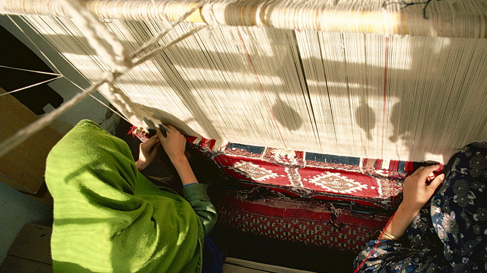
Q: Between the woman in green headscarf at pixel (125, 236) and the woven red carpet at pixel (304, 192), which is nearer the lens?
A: the woman in green headscarf
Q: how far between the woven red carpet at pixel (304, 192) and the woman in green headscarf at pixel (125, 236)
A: 0.611 m
